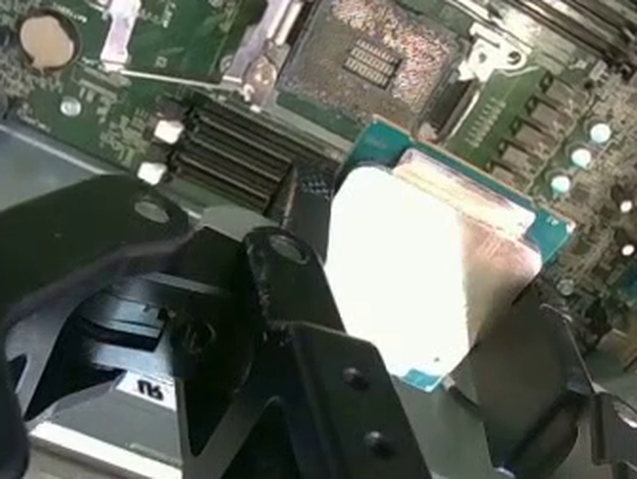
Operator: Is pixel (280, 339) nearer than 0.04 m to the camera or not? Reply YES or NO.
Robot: NO.
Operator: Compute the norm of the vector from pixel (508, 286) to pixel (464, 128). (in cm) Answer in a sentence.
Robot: The distance of pixel (508, 286) from pixel (464, 128) is about 17.1 cm.
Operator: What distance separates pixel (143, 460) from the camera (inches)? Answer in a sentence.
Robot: Pixel (143, 460) has a depth from the camera of 8.2 in.
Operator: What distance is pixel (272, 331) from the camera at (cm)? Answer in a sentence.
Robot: The distance from the camera to pixel (272, 331) is 9.2 cm.
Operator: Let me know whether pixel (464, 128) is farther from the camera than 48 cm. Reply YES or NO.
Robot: NO.
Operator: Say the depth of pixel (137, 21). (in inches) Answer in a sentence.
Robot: From the lens, pixel (137, 21) is about 11.7 in away.
